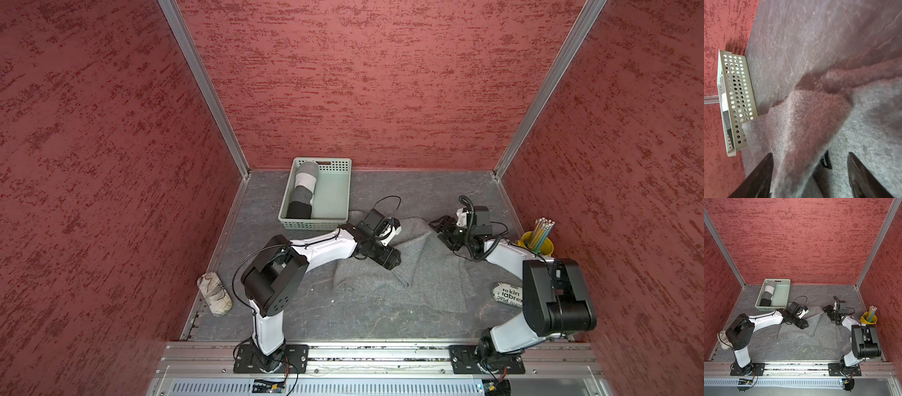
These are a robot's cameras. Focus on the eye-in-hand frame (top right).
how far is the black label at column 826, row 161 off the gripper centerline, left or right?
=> Right 2.7 cm.
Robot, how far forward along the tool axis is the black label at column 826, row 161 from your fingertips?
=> ~5.2 cm.
